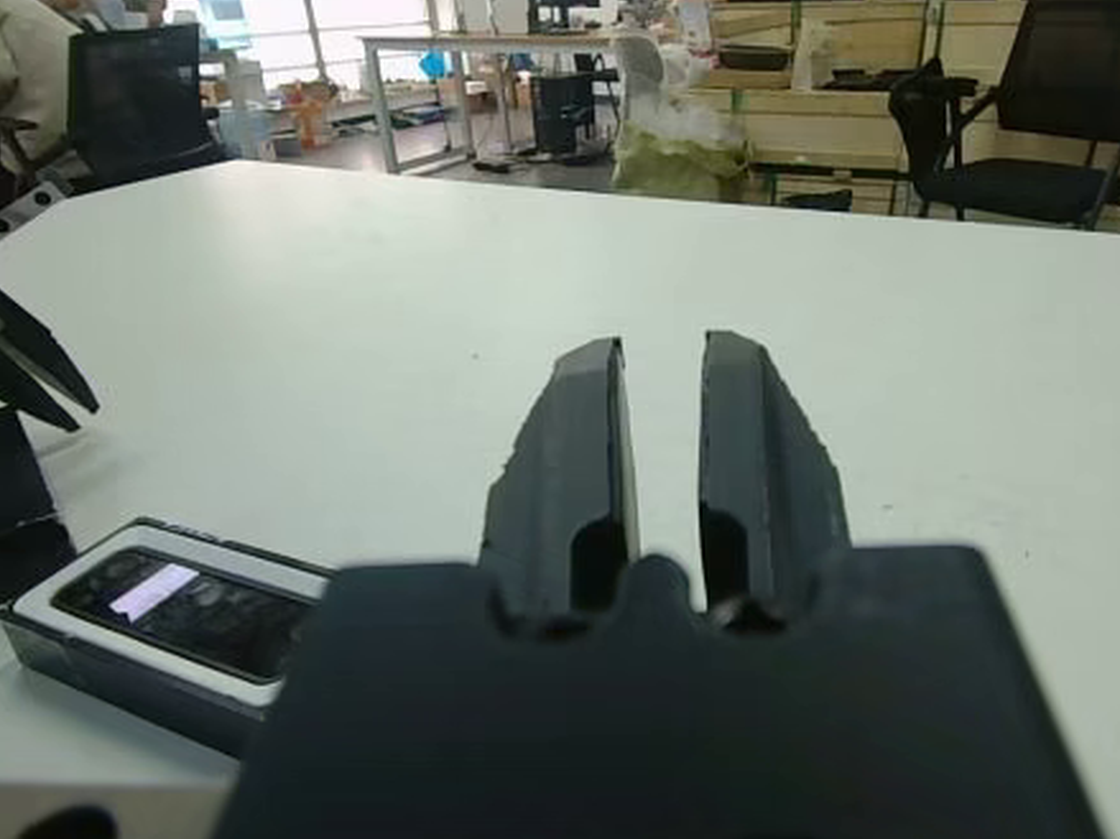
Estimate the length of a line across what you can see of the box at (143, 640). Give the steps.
Physical size ≈ 5.5 cm
Edge pixels: (115, 706), (192, 531)
Apparent size = √((192 − 115)² + (706 − 531)²) = 191 px
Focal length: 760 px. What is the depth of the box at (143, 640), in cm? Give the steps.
Distance = focal length × physical size / apparent size = 760 × 5.5 / 191 = 21.9 cm
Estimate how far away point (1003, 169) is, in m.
2.229
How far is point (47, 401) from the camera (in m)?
0.328
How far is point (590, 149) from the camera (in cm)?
452.4
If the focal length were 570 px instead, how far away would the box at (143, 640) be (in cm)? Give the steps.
Distance = focal length × physical size / apparent size = 570 × 5.5 / 191 = 16.4 cm
